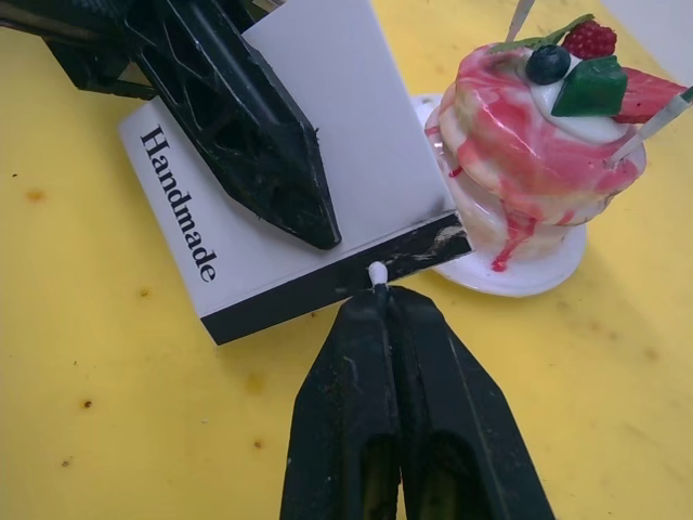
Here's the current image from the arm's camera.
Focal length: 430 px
Is the spot at pixel <69, 73> nearer to the point the photo was taken from than the spot at pixel <572, 181>? Answer yes or no. Answer: yes
Estimate depth: the spot at pixel <114, 277>. Report lengths in mm. Just the number. Answer: 152
From the camera's point of view, is the spot at pixel <635, 109> or the spot at pixel <37, 403> farther away? Answer: spot at pixel <635, 109>
